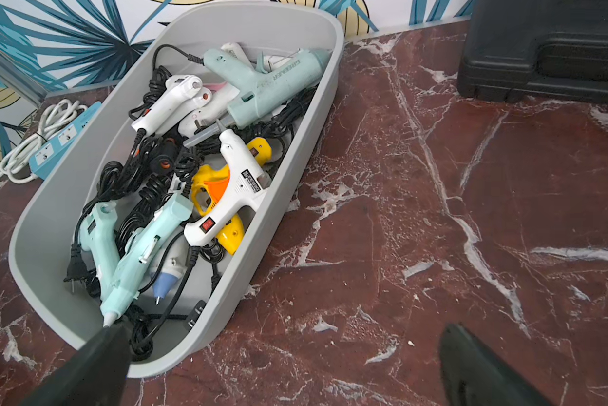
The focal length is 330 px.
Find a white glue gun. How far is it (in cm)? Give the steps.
Position in the image: (186, 95)
Opposite edges: (133, 128), (202, 81)
Span in pixels = √((202 − 133)² + (128 − 81)²) = 83 px
True span ≈ 11.0 cm
Depth = focal length × true span ÷ span in pixels = 330 × 11.0 ÷ 83 = 43.7 cm
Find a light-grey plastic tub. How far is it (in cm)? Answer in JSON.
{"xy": [277, 29], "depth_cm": 52.1}
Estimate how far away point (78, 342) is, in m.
0.316
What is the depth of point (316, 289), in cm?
36.3
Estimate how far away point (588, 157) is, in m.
0.348
